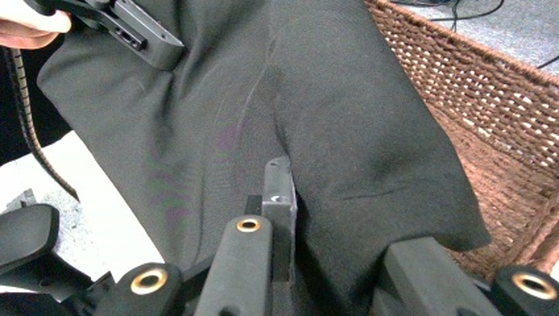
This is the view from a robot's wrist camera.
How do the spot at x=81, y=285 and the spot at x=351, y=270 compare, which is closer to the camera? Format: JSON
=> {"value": "spot at x=351, y=270"}
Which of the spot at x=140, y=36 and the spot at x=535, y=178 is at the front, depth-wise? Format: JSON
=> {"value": "spot at x=140, y=36"}
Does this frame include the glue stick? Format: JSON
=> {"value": false}
